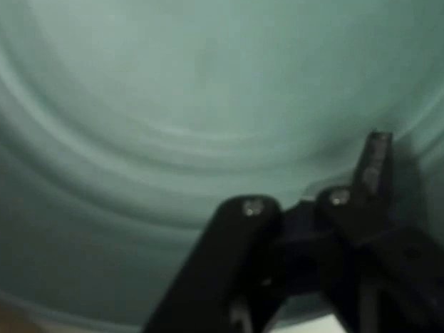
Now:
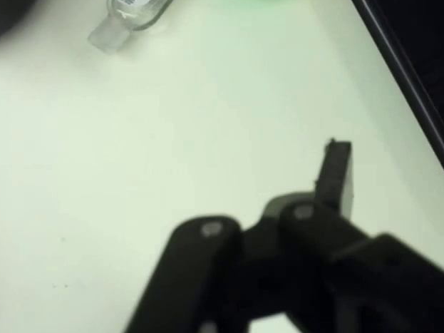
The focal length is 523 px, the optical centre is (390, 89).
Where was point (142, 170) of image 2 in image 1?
out of view
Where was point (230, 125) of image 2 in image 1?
out of view
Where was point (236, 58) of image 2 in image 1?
out of view
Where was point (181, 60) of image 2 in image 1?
out of view
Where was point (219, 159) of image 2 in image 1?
out of view
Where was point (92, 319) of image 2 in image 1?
out of view
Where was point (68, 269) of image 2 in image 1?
out of view
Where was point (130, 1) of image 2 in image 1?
out of view
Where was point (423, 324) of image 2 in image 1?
on the gripper
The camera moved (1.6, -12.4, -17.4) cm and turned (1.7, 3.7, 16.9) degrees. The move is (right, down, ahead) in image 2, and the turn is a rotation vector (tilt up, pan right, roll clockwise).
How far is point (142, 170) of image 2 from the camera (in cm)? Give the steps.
Match in image 1: out of view, so can't triangulate
Depth by eye: about 35.5 cm
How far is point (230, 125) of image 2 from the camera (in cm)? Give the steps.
Match in image 1: out of view, so can't triangulate
Depth by eye: about 36.1 cm
